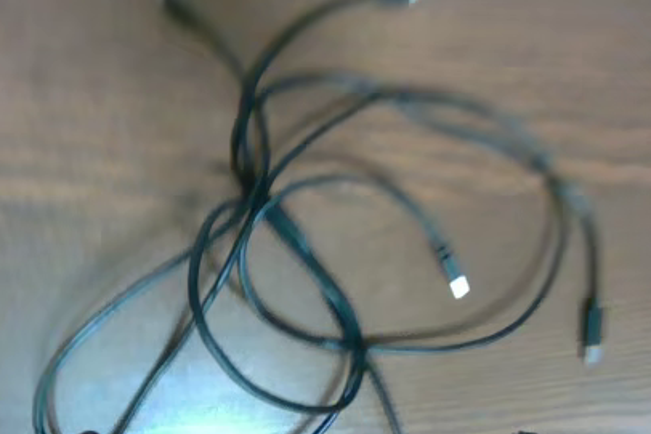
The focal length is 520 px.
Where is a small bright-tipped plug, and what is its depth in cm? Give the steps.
Pixel: (592, 309)
Edge pixels: (593, 297), (593, 364)
Size in the image = 364 - 297 = 67 px
Actual size ≈ 4.9 cm
Depth = focal length * actual size / size in the image = 520 * 4.9 / 67 = 38.0 cm
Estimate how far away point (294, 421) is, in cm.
31.8
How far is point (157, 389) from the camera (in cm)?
29.6
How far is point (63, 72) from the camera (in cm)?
27.5
